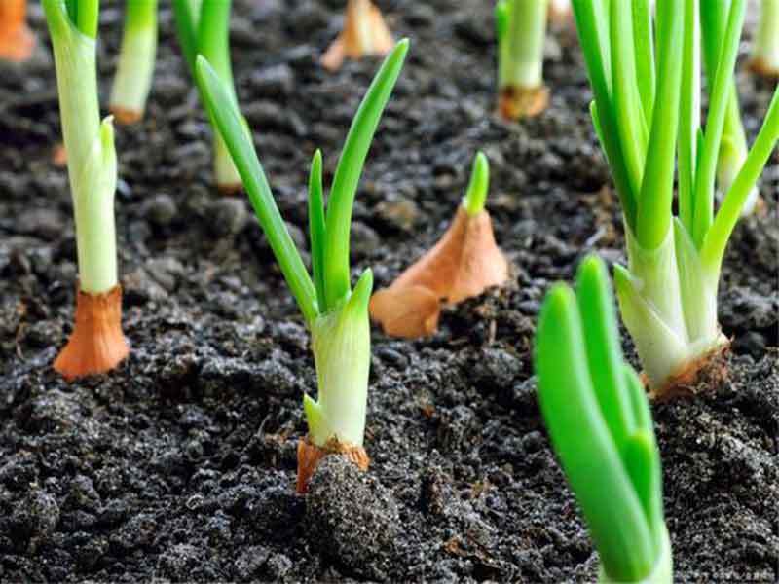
- which farther the green leaf blade at pixel (353,173) vs point (514,260): Point (514,260)
- which farther point (372,247) vs the pale green stem at pixel (342,369): Point (372,247)
- distance from the green leaf blade at pixel (353,173) to the young green sprout at pixel (328,266): 1.9 centimetres
- measured depth of the thick green leaf at pixel (257,187): 40.6 centimetres
